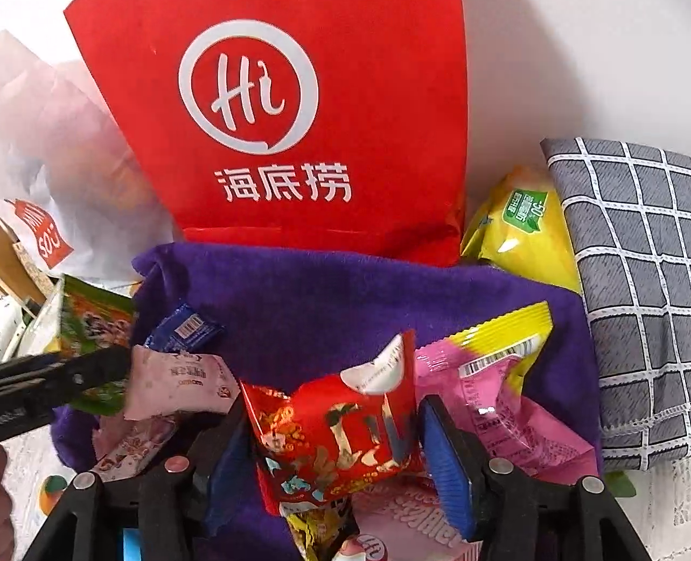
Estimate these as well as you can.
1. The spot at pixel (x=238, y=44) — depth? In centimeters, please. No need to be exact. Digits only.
13
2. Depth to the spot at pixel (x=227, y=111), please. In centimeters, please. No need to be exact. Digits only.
16
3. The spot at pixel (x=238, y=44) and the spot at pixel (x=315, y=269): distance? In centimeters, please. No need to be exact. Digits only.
15
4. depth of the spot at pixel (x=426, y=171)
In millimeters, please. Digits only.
168
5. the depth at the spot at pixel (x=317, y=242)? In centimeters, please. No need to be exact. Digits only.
23
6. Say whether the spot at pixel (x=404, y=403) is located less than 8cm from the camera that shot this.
nope
